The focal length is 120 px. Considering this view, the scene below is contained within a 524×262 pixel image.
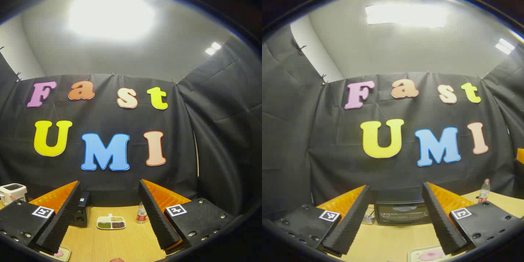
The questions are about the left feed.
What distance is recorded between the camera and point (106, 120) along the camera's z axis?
2.734 feet

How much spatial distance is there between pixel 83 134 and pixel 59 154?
0.231 m

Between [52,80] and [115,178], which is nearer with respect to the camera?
[115,178]

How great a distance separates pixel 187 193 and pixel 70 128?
110.0 cm

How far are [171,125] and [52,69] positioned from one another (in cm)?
279.2

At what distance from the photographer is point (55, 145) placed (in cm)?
68.6

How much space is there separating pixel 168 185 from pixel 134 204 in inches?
11.89

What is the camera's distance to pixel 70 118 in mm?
778

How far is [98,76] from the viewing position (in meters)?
1.004

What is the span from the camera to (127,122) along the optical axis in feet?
2.840

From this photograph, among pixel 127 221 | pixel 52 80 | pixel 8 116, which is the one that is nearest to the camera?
pixel 127 221

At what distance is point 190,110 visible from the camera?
0.994 metres

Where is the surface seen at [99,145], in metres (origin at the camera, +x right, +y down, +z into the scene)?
(-0.211, 0.113, 0.755)

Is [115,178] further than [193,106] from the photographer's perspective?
No

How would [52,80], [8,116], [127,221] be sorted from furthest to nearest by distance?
[52,80] > [8,116] > [127,221]

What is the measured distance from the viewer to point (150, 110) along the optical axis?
956mm

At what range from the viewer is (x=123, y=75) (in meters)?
1.074

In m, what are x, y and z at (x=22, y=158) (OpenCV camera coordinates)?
(-0.812, 0.243, 0.582)

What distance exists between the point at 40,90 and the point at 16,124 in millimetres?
442

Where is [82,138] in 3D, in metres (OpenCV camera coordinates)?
(-0.327, 0.055, 0.747)

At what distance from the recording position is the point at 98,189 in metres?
0.662

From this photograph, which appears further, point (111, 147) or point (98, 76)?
point (98, 76)

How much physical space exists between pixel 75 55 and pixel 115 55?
0.821m
